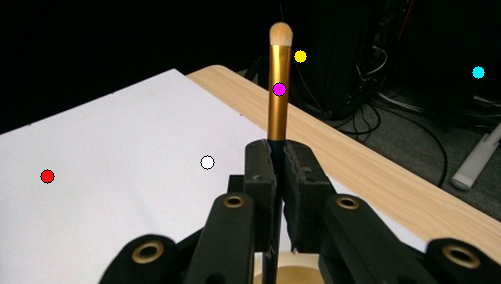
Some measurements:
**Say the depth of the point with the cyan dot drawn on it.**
Depth: 39.8 inches.

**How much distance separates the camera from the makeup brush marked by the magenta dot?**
Roughly 3.3 inches.

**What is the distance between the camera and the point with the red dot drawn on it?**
The camera is 12.4 inches from the point with the red dot drawn on it.

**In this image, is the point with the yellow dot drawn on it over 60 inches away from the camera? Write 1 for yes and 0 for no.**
0

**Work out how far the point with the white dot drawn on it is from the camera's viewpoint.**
Close to 12.6 inches.

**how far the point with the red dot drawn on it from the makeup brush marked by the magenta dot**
approx 13.8 inches

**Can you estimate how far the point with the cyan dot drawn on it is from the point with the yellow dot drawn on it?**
~28.6 inches

